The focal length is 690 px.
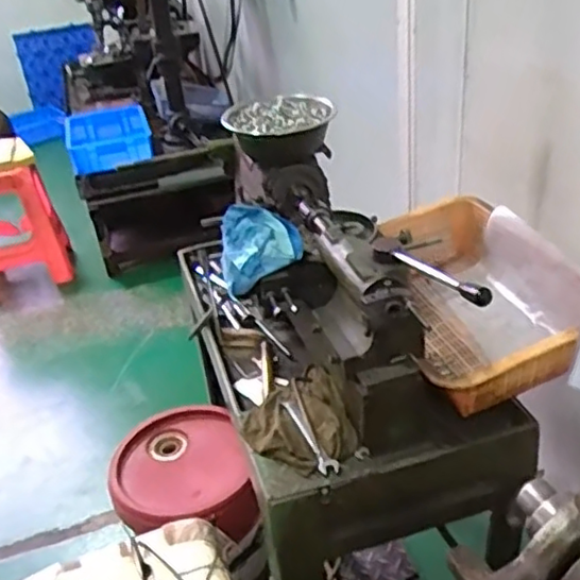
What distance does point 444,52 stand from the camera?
1.41m

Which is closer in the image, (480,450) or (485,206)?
(480,450)

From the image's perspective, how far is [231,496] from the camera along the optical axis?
1.29 meters

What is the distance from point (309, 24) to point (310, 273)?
1.53 meters

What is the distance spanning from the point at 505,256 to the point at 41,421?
5.481 ft

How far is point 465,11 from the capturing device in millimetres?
1306

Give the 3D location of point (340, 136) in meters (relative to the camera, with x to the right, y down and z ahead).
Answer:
(0.200, -0.605, 2.745)

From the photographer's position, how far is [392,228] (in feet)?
3.71

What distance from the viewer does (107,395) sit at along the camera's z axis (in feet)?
7.66

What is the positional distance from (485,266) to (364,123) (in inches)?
64.41

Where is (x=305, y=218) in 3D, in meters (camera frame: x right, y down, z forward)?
(0.023, -0.106, 1.030)

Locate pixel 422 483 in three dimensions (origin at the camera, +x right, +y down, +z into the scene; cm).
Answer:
(17.4, 25.6, 89.6)

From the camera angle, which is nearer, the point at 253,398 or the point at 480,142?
the point at 253,398

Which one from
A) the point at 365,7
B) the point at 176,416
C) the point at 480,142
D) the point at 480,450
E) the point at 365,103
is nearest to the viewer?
the point at 480,450

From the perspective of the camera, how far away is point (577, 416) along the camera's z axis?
1.22 m

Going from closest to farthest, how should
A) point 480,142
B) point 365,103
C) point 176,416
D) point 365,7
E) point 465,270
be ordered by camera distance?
1. point 465,270
2. point 480,142
3. point 176,416
4. point 365,7
5. point 365,103

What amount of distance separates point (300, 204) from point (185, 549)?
0.51m

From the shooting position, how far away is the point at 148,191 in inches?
104.14

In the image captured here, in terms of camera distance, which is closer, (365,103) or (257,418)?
(257,418)

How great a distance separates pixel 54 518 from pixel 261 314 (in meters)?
1.01

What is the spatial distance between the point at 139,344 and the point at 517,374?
1785 millimetres

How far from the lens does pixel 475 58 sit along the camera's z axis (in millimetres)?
1319

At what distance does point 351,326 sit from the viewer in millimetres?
894
